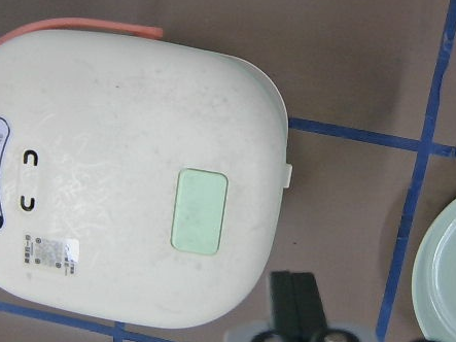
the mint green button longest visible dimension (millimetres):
44
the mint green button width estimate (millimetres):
25
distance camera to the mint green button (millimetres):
246
